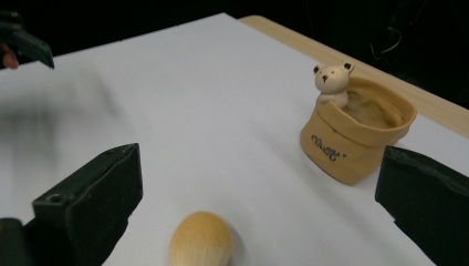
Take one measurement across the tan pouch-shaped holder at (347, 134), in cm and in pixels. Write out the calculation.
Real size ≈ 9.5 cm
Edge pixels: (321, 168), (386, 89)
Size in the image = √((386 - 321)² + (168 - 89)²) = 102 px
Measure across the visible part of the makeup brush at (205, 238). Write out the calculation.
Real size ≈ 4.3 cm
Edge pixels: (173, 238), (231, 238)
Size in the image = 231 - 173 = 58 px
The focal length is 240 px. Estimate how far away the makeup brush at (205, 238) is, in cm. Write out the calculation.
Distance from the camera = focal length × real size / size in the image = 240 × 4.3 / 58 = 17.8 cm
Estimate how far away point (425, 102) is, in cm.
34.9
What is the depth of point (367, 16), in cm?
114.7
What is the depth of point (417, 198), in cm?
7.2
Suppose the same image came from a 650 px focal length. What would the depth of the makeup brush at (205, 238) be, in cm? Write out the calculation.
Distance from the camera = focal length × real size / size in the image = 650 × 4.3 / 58 = 48.2 cm
